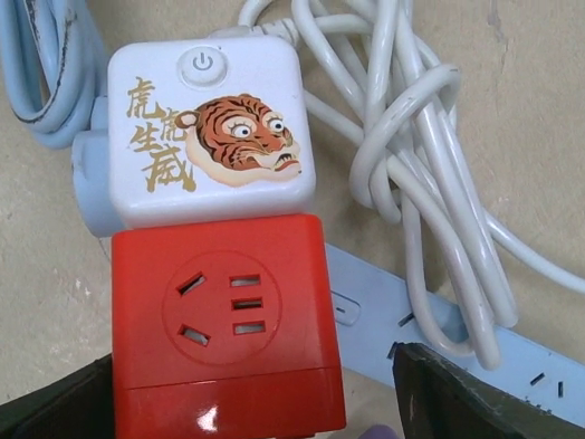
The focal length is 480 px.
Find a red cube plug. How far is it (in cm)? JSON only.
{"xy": [229, 374], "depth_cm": 12.2}
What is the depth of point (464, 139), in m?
0.225
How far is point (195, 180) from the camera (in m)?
0.127
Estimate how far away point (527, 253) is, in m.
0.219
